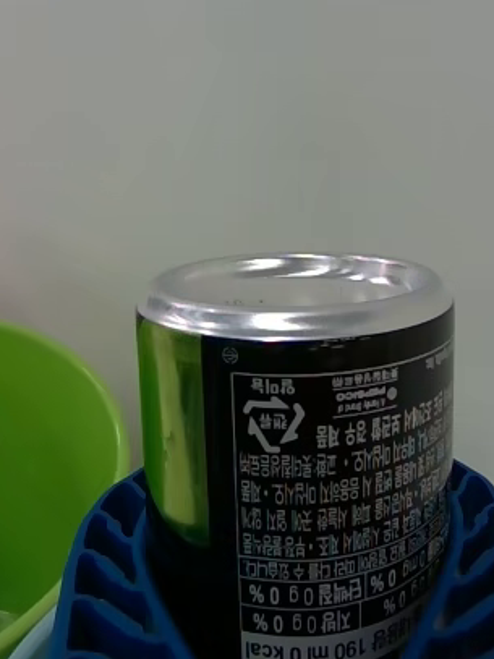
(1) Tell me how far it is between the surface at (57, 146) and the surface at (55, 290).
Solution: 96 mm
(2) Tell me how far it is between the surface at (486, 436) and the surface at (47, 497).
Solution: 220 mm
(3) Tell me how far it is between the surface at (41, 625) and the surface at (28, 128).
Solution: 285 mm
